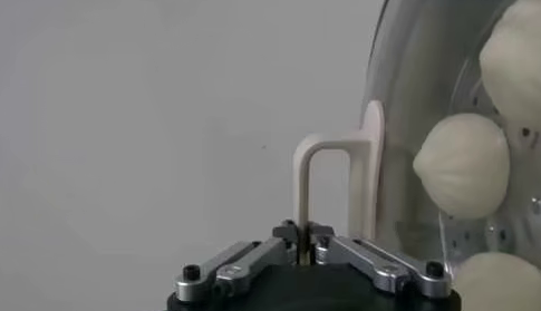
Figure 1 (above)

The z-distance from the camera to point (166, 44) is 502 mm.
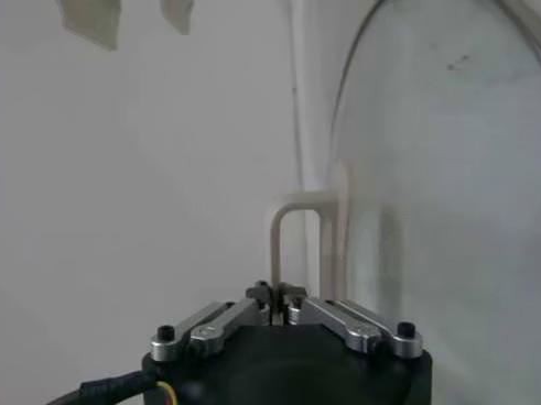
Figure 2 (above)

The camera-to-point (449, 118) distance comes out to 154 mm.
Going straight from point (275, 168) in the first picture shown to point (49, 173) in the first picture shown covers 341 mm.
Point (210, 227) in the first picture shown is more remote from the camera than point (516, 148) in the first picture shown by 354 mm.
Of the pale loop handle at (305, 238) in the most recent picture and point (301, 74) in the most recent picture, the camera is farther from the pale loop handle at (305, 238) in the most recent picture.
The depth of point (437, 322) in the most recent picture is 180 mm.
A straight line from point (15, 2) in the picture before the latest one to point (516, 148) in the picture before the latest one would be 594 mm long.
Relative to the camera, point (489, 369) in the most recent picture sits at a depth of 142 mm.
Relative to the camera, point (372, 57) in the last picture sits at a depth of 232 mm.
